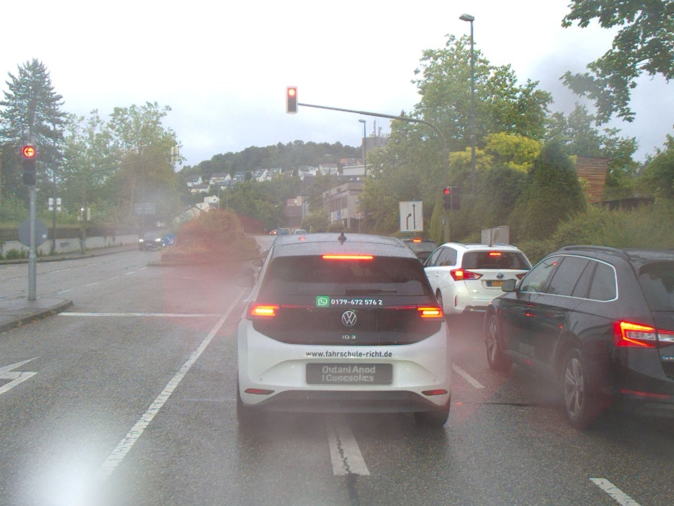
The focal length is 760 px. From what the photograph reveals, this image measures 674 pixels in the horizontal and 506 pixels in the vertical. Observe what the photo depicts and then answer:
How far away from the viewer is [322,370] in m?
5.68

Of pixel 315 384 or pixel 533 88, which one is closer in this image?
pixel 315 384

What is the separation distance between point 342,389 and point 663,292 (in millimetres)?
2471

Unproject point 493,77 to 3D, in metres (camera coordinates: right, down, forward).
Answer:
(11.76, -12.58, 57.58)

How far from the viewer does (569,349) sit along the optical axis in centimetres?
567

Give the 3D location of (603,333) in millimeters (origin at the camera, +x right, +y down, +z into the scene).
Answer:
(2080, 604, 6043)

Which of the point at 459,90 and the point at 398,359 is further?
the point at 459,90

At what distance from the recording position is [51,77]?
3098 inches

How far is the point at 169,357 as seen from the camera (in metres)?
9.74

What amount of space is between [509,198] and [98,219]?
44.4 metres

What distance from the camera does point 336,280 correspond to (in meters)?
5.83

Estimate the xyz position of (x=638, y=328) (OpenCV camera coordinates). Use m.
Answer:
(2.25, 0.54, 5.77)

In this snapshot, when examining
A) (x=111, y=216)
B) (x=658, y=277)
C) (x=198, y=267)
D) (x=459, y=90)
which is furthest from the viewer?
(x=111, y=216)

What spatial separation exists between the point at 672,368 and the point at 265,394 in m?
2.97

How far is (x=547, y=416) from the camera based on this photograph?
6.62m

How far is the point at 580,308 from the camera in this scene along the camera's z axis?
6666 mm

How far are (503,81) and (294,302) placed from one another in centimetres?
5512

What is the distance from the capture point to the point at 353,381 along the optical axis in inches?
225

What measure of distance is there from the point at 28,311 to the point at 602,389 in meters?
11.1

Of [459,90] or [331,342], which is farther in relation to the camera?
[459,90]

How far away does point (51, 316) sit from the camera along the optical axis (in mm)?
14166

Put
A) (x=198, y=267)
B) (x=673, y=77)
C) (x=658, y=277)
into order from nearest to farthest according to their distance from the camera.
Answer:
(x=658, y=277)
(x=673, y=77)
(x=198, y=267)

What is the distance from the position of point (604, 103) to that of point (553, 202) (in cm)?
1036
